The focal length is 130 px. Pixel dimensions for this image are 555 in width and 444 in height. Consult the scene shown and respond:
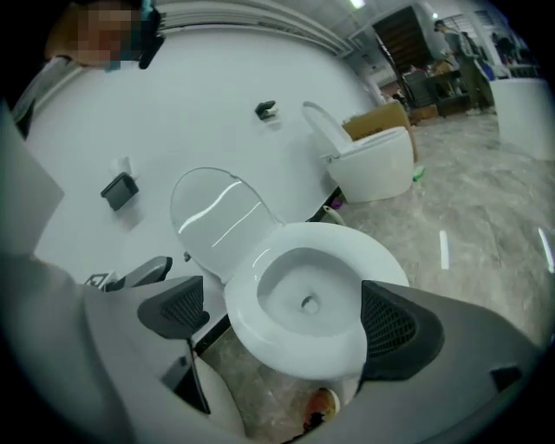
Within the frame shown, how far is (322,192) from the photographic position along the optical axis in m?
1.272

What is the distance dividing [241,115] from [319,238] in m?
1.057

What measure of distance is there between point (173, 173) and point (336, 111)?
222.8 cm

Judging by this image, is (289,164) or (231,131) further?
(289,164)

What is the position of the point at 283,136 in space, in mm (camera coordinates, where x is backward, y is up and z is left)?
(-1042, 701, -32)

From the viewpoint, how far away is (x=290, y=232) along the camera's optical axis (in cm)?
43.1

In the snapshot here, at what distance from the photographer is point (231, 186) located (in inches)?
20.71

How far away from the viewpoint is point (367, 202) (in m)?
1.003

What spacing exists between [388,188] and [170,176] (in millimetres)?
1482

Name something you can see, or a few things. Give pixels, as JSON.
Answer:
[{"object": "seat ring", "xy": [260, 321]}]

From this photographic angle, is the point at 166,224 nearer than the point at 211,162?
Yes

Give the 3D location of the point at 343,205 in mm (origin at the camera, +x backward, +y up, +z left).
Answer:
(-1188, 103, -620)

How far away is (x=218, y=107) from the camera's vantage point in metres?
0.748

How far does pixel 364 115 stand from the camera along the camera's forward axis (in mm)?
1032

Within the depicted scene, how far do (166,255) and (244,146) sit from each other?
2.841ft

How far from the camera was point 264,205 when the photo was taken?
558 mm

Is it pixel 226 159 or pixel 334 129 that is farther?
pixel 334 129

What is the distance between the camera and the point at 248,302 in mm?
310
